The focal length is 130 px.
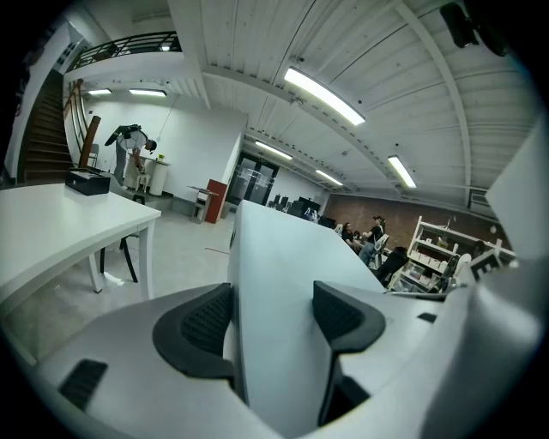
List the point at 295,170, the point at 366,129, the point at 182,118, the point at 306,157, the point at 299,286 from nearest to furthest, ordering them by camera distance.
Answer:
the point at 299,286
the point at 366,129
the point at 182,118
the point at 306,157
the point at 295,170

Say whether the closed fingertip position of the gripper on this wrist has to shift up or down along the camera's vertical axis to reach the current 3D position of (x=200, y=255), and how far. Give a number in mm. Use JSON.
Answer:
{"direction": "down", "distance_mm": 437}

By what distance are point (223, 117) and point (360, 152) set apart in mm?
3387

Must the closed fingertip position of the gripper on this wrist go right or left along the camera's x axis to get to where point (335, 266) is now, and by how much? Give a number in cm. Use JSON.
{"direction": "right", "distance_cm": 6.2}

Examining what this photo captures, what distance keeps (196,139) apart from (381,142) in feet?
13.609

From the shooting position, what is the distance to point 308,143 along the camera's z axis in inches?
132.74

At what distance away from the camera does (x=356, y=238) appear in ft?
13.275

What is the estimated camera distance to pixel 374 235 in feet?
8.346

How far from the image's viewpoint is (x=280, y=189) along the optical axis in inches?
202.08

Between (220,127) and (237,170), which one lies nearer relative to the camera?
(220,127)

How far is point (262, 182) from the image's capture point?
5.093m

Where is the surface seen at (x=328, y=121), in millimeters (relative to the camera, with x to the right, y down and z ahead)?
(1021, -1877, 2003)

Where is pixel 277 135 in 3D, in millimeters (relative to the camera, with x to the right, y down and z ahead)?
(99, -2561, 3483)

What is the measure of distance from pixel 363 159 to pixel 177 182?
483.2 cm

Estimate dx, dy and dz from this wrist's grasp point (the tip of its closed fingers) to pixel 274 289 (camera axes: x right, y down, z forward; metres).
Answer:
(-0.008, 0.003, -0.011)

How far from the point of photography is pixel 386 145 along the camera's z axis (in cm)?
192.6

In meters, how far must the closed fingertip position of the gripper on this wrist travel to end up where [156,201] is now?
3.073

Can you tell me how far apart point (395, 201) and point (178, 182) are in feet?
21.779

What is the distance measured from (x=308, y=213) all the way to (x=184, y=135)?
12.246ft

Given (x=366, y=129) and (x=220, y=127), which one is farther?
(x=220, y=127)

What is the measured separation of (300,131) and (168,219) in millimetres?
3698

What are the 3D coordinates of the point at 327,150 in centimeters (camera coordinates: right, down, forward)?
(152.5, -200.9, 331.7)

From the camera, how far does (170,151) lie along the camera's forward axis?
2.490m

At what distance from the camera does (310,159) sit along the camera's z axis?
4233 millimetres

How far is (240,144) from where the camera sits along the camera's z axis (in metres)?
3.847

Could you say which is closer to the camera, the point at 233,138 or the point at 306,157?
the point at 233,138

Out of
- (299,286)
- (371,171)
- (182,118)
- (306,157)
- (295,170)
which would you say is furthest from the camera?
(295,170)
